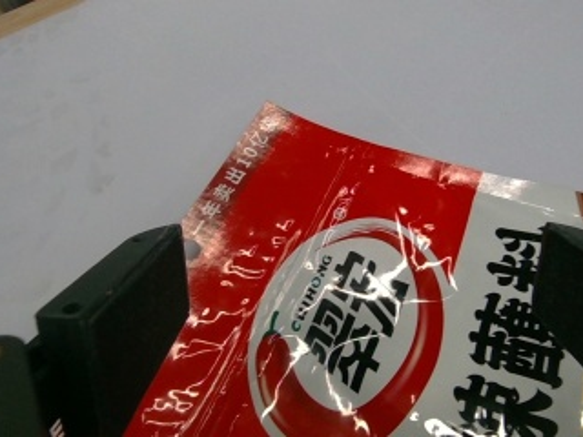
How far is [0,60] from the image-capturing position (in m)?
0.271

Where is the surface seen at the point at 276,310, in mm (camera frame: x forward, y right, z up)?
(143, -5, -33)

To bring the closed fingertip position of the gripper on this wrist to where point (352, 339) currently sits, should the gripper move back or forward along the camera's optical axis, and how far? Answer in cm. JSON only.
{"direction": "forward", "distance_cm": 2.3}

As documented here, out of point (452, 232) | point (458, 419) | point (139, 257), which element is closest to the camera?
point (139, 257)

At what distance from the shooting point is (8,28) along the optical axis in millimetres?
334

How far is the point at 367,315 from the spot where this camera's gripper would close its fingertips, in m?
0.038

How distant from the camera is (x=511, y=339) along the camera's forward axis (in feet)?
0.388

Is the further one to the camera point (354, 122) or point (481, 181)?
point (354, 122)

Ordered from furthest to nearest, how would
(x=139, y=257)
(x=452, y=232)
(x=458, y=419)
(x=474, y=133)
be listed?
(x=474, y=133), (x=452, y=232), (x=458, y=419), (x=139, y=257)

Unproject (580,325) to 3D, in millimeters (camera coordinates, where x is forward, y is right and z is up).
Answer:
(75, 58, -21)

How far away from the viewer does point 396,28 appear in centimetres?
22.6

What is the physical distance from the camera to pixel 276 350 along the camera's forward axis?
0.446ft

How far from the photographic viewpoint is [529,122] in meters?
0.172

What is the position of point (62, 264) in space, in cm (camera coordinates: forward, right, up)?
(17.3, -9.7, -2.0)

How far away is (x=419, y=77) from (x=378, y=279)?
0.384 feet

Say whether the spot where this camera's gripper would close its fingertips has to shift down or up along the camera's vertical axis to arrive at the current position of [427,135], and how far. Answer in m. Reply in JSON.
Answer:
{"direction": "up", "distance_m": 0.045}

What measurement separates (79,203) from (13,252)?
33 mm

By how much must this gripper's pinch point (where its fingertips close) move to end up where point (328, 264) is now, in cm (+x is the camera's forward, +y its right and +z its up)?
(3.7, -0.3, -1.1)

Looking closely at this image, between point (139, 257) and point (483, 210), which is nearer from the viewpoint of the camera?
point (139, 257)

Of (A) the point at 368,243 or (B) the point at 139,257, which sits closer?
(B) the point at 139,257

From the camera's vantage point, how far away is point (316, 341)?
0.446 ft

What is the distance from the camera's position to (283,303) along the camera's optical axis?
144 millimetres

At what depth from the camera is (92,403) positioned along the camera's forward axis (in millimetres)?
63

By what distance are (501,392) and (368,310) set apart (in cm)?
4.7

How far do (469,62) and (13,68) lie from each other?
28.0 centimetres

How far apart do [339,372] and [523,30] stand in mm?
206

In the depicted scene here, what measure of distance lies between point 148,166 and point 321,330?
118 mm
